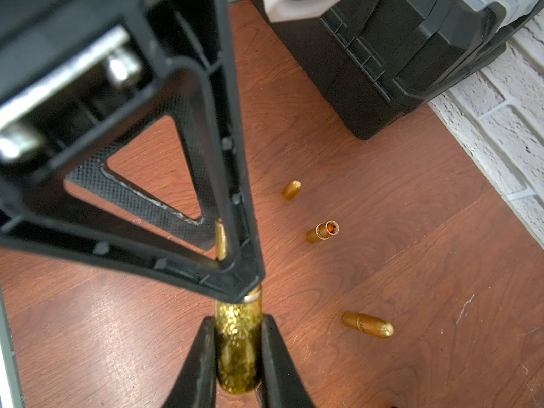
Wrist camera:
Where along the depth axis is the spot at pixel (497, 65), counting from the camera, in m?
0.401 metres

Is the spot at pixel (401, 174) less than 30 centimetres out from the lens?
nope

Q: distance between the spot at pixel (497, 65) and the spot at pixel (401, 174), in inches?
8.1 inches

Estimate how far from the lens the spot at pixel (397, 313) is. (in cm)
33.6 centimetres

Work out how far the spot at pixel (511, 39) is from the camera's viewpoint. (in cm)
37.7 centimetres

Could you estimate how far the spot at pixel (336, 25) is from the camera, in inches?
12.6 inches

